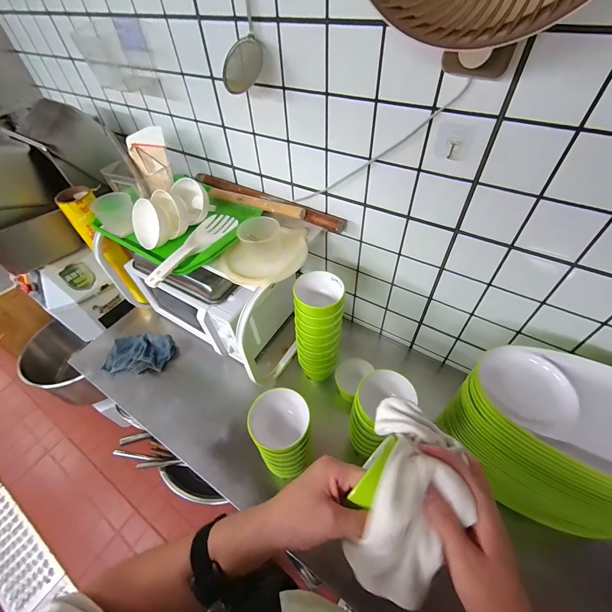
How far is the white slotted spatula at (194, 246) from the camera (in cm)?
70.4
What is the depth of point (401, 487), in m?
0.271
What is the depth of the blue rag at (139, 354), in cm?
95.4
